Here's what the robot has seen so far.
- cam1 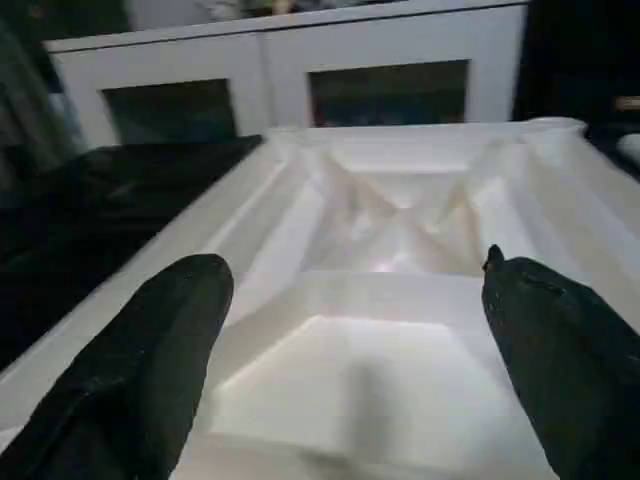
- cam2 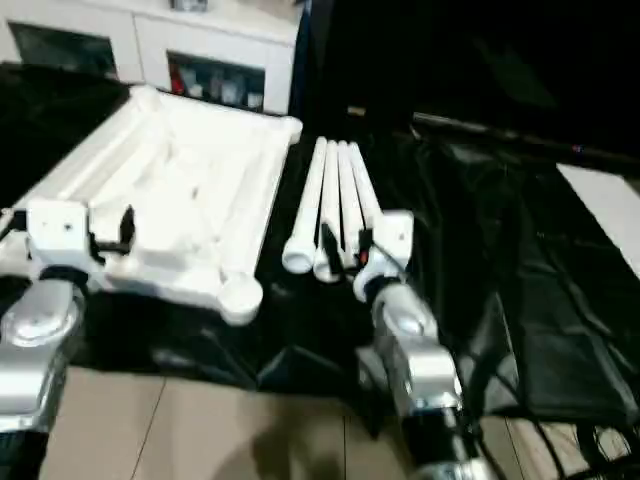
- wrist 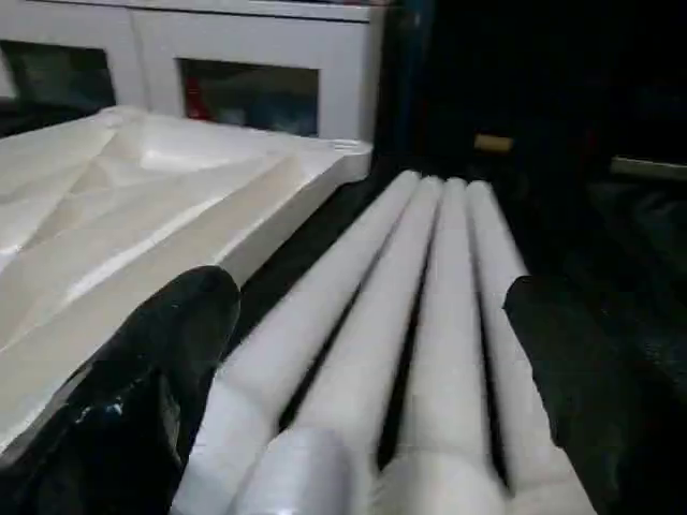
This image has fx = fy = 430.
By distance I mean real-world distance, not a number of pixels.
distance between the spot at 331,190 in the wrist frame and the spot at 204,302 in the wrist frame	15.2 inches
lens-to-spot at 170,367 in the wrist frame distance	2.8 inches
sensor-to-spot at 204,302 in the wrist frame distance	3.3 inches
